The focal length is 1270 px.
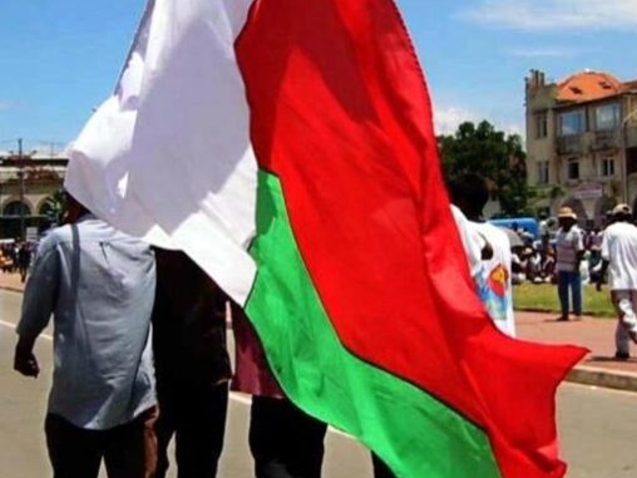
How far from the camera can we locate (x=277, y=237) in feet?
15.4

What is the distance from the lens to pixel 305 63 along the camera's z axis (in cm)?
475

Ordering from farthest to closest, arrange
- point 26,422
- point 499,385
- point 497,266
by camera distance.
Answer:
point 26,422 → point 497,266 → point 499,385

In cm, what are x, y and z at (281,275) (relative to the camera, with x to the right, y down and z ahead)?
(-14, 13, 466)

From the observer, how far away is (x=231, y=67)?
4761 mm

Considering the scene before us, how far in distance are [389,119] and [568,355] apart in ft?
3.51

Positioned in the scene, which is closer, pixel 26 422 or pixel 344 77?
pixel 344 77

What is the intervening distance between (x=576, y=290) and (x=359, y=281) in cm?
1769

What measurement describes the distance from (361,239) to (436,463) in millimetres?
833

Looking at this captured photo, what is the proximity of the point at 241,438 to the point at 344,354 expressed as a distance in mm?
6108

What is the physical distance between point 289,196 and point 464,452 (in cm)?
112

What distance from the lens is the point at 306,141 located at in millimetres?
4710

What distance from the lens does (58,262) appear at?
16.8 feet

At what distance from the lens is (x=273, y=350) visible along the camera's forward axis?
4.67m

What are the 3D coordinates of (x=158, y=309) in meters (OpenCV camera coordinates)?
(-0.70, 0.31, 5.54)

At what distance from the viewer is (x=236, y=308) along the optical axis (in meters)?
5.15

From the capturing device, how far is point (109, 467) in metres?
5.26

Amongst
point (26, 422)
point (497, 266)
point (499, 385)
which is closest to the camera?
point (499, 385)

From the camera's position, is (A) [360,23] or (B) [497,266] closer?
(A) [360,23]

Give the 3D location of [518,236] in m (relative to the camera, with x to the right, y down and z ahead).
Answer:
(5.85, -0.07, 37.25)

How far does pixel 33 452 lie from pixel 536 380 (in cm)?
643

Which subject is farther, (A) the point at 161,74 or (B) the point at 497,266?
(B) the point at 497,266

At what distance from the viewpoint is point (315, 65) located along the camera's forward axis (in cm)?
475
